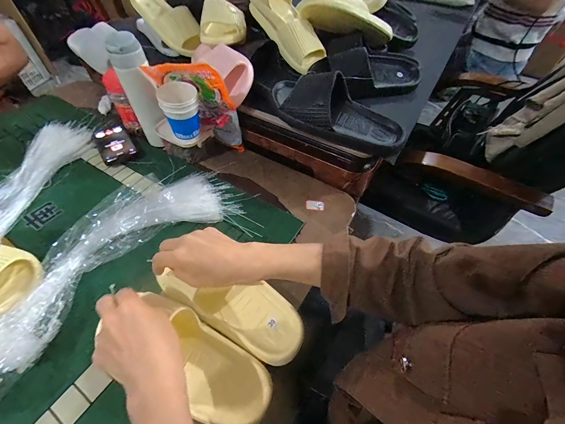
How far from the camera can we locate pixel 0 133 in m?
0.676

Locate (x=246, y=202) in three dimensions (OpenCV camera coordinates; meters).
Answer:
(-0.070, -0.018, 0.507)

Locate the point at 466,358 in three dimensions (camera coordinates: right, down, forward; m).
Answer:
(0.160, 0.127, 0.226)

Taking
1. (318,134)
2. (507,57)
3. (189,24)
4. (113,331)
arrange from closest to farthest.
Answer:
(113,331)
(318,134)
(189,24)
(507,57)

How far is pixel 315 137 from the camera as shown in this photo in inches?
20.11

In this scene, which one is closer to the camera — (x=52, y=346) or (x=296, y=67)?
(x=52, y=346)

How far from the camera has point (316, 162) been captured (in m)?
0.559

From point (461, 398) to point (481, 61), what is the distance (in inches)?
53.34

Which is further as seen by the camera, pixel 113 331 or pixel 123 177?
pixel 123 177

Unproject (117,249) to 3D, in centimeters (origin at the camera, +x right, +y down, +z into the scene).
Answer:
(-28.3, 6.4, 44.4)

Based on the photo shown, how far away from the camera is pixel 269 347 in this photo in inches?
13.79

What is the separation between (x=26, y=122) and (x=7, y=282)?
1.763 feet

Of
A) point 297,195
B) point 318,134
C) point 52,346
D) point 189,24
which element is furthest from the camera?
point 189,24

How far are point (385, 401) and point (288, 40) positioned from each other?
2.248ft

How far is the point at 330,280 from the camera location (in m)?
0.337

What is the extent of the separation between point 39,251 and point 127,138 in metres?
0.321

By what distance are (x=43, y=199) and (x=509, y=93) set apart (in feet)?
4.736

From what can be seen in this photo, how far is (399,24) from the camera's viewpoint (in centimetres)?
70.8

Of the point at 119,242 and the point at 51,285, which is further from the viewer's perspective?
the point at 119,242

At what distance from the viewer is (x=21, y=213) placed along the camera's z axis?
510 mm

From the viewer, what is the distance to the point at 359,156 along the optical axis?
0.498 metres

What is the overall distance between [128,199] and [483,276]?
0.502 m

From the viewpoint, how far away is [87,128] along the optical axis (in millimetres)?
659
